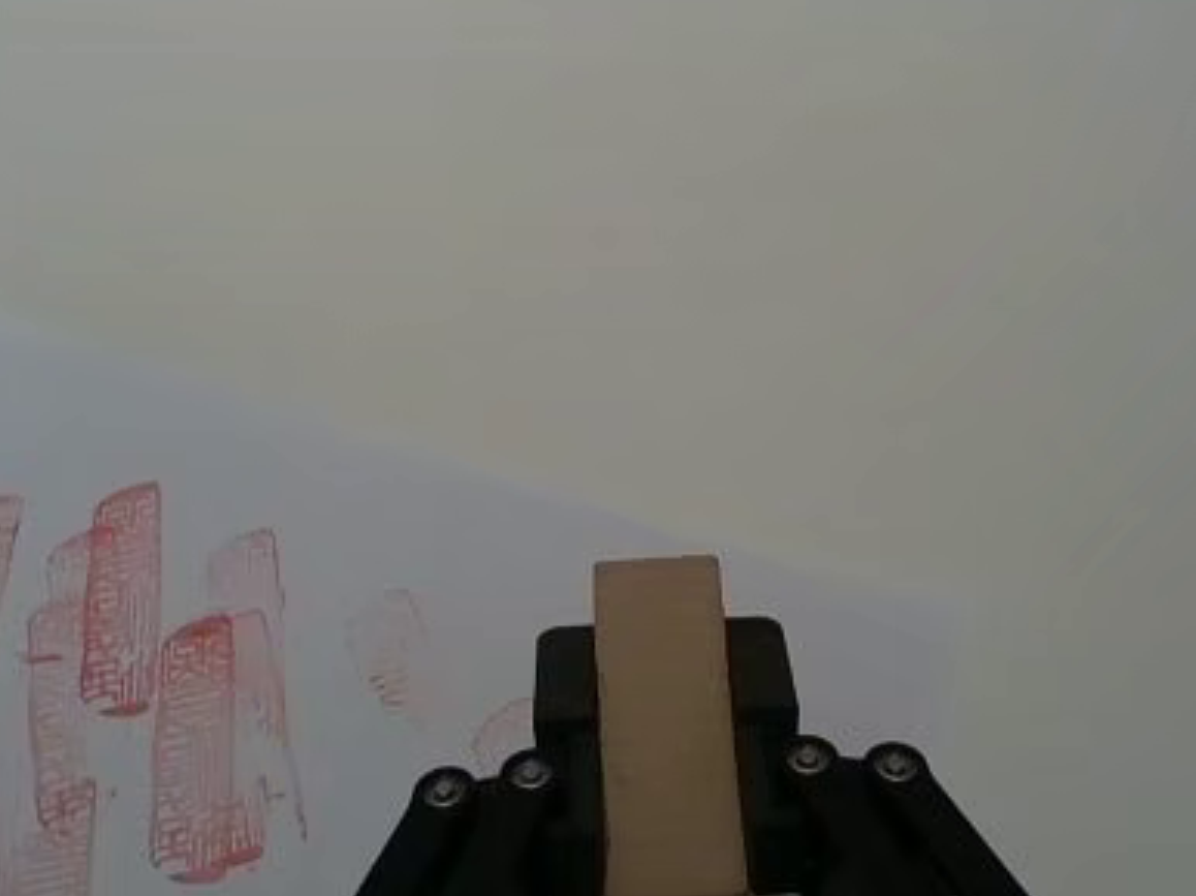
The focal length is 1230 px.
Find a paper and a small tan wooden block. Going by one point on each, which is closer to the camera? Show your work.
Paper: pixel (57, 677), depth ~ 19.6 cm
Small tan wooden block: pixel (655, 606), depth ~ 16.7 cm
Comparison: 16.7 < 19.6
Closer: small tan wooden block
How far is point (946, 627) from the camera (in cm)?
19.5
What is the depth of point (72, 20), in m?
0.279
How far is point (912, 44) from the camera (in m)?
0.260
